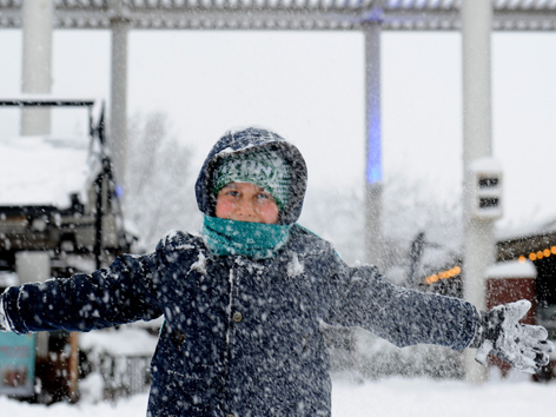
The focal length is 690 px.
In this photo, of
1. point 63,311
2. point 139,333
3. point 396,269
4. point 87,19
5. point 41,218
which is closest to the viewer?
point 63,311

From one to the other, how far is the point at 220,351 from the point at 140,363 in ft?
24.0

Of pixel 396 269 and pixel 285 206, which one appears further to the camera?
pixel 396 269

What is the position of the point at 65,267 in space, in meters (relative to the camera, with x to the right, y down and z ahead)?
(-3.73, 1.04, 12.03)

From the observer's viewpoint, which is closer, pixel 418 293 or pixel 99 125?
pixel 418 293

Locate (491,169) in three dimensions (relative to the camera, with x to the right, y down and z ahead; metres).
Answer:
(2.68, -0.49, 8.78)

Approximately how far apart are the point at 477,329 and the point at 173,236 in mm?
1049

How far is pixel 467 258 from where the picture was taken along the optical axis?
9.01 meters

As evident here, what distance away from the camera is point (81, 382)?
27.2 ft

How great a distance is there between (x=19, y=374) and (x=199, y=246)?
5.87 metres

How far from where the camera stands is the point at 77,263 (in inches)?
545

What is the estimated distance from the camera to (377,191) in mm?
17722

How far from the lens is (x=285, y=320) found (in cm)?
212

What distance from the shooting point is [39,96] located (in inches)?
286

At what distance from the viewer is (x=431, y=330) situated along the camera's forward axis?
229 cm

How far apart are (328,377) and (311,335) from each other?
0.16 m

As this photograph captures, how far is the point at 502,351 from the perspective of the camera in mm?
2302

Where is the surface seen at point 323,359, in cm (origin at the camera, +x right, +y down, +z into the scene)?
(14, 48, 220)

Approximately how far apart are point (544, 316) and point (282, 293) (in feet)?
59.2

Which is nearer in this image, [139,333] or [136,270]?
[136,270]

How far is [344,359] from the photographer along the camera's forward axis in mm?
9356

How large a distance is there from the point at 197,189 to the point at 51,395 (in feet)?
19.6

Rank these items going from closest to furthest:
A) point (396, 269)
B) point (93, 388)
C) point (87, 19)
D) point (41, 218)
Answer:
point (41, 218), point (93, 388), point (396, 269), point (87, 19)
